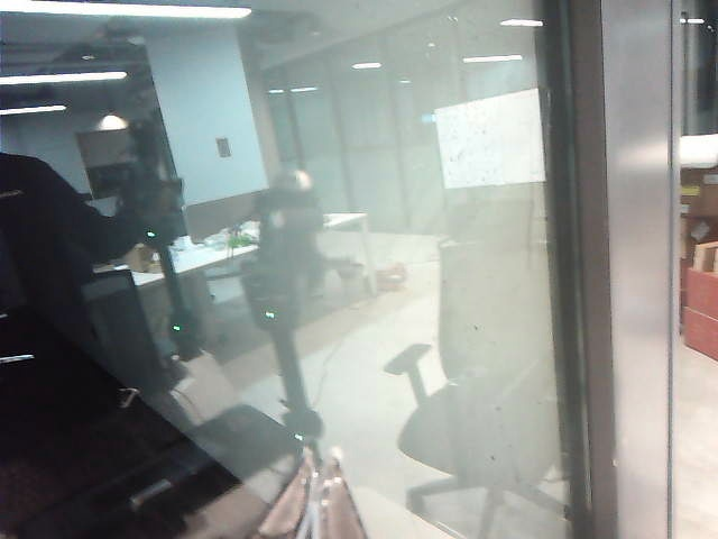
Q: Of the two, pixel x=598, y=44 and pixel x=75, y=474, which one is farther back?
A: pixel x=75, y=474
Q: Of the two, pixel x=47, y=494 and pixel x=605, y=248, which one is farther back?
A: pixel x=47, y=494
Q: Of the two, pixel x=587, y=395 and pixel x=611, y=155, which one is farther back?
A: pixel x=587, y=395
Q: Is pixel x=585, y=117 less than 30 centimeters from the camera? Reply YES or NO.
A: NO
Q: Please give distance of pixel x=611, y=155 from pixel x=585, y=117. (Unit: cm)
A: about 6.0 centimeters
